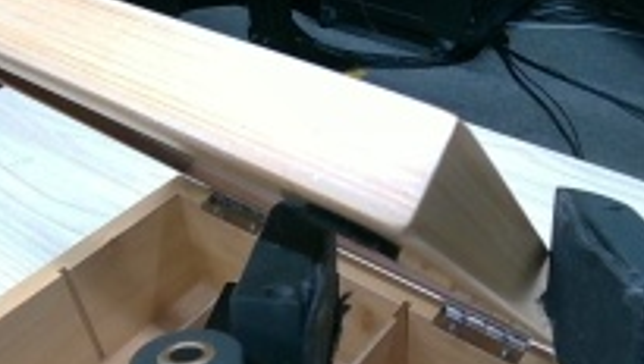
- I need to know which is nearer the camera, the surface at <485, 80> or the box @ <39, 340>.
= box @ <39, 340>
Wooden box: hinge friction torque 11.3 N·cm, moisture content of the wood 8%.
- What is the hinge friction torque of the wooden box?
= The hinge friction torque of the wooden box is 11.3 N·cm.
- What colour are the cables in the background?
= Black
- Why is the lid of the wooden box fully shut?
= The lid isn't shut; it is raised, and the inside of the box can be seen.
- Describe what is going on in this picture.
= A pale wooden box with a hinged lid sits on a light, wood-grain surface, with its lid raised and its inner compartments showing. Dark gripper fingers are near the lid, and a dark round object with a metal-rimmed hole is at the bottom edge. Cables and dark equipment are in the background.
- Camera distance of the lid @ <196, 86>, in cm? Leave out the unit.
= 8.7
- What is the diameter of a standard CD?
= 12 centimetres
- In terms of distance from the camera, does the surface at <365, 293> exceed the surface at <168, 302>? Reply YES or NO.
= NO
